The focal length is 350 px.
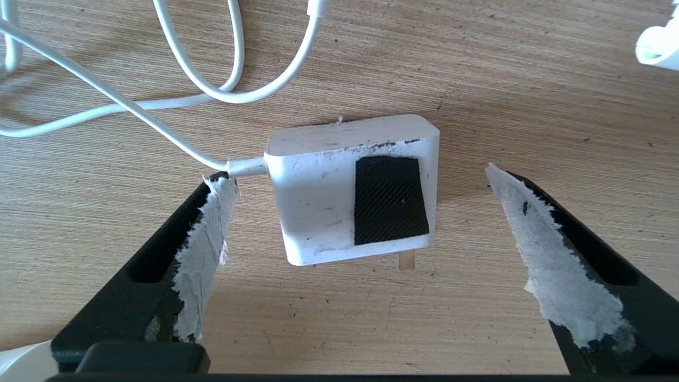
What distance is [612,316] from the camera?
6.8 cm

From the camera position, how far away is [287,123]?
0.498ft

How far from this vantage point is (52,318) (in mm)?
179

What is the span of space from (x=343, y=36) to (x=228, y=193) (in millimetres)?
80

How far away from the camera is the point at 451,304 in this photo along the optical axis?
0.679 feet

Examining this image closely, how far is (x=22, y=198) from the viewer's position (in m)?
0.152

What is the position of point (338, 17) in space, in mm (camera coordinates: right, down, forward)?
(-1, -71, 138)

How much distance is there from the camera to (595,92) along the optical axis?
16.0 cm

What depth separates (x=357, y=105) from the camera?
0.501ft

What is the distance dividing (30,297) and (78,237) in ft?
0.152

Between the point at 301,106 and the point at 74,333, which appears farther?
the point at 301,106

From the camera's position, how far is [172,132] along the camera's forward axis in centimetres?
14.1

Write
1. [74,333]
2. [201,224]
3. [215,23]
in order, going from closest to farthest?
[74,333], [201,224], [215,23]

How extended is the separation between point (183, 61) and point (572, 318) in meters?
0.144

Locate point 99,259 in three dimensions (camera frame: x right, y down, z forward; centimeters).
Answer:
(-11.8, 3.1, 16.8)

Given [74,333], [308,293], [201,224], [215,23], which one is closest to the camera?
[74,333]

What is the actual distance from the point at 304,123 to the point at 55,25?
9.8cm

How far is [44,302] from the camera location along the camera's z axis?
0.175 m

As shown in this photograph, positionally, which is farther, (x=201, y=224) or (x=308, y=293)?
(x=308, y=293)

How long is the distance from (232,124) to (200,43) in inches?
1.32

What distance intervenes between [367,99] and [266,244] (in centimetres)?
8.6

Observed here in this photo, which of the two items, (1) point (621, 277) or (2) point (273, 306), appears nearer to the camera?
(1) point (621, 277)

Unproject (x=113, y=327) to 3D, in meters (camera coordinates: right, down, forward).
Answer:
(-0.041, 0.024, 0.062)
